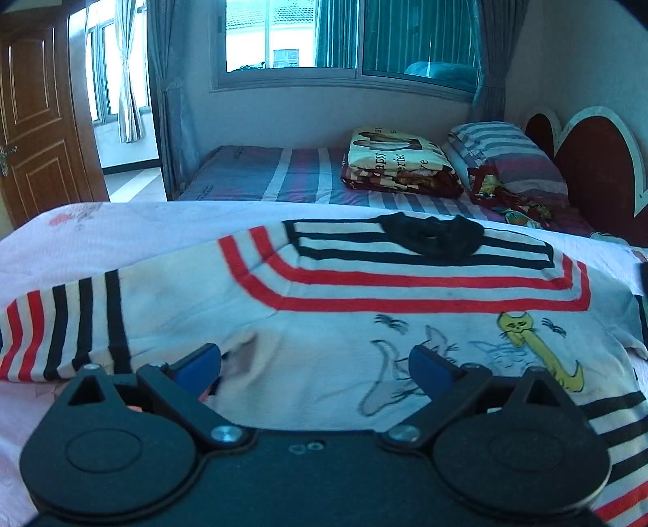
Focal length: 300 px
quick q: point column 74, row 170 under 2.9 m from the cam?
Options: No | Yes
Yes
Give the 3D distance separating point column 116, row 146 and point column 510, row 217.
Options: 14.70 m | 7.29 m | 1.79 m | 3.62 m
3.62 m
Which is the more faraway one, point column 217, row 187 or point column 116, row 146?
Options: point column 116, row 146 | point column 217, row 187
point column 116, row 146
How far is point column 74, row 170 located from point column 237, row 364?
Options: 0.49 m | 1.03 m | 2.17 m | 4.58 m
2.17 m
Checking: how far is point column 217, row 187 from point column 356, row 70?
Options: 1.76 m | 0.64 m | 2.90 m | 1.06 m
1.06 m
